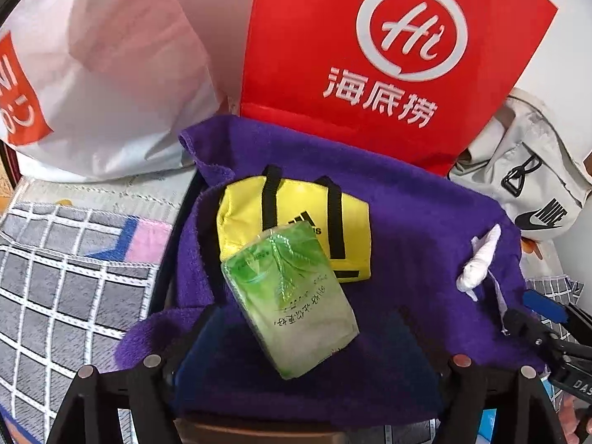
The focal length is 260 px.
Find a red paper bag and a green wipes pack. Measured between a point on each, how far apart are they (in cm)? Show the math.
Red paper bag: pixel (395, 55), depth ≈ 14.1 cm
Green wipes pack: pixel (282, 279), depth ≈ 13.0 cm
Offset in the image plane ≈ 17.3 cm
Depth offset = 14.1 - 13.0 = 1.1 cm
Distance = sqrt(offset in the image plane^2 + depth offset^2) = sqrt(17.3^2 + 1.1^2) = 17.3 cm
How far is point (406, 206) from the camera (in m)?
0.240
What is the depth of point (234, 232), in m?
0.150
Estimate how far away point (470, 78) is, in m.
0.144
